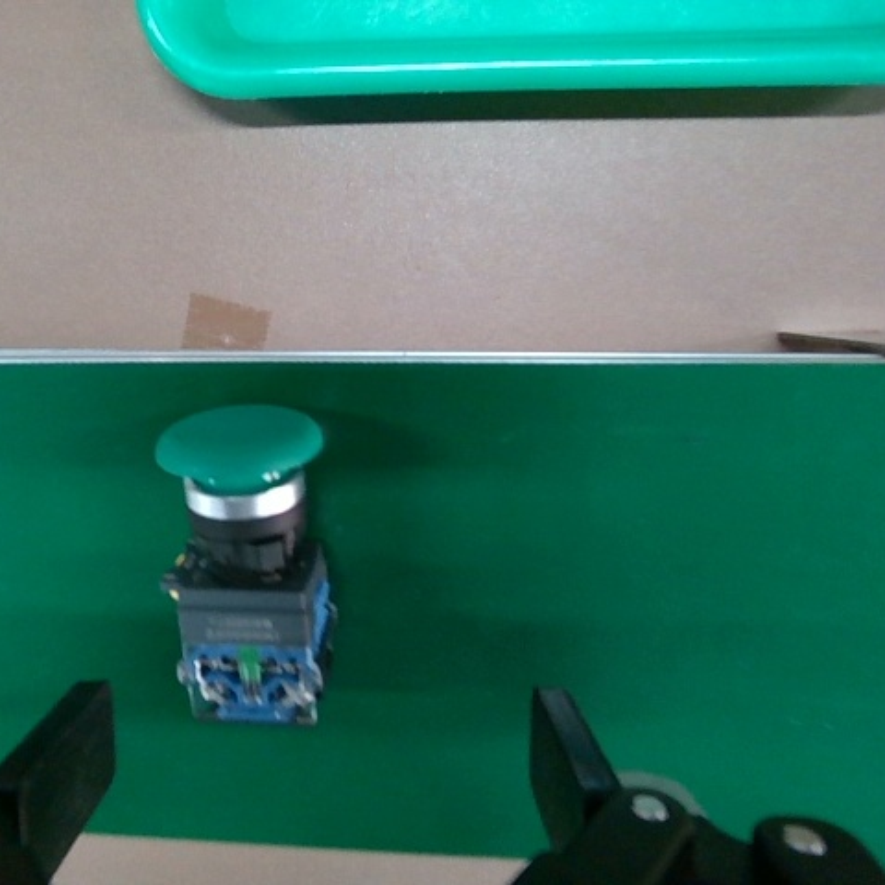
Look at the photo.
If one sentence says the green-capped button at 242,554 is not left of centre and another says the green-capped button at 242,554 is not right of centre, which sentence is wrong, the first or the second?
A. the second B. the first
B.
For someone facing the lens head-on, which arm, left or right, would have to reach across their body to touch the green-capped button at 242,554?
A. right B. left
B.
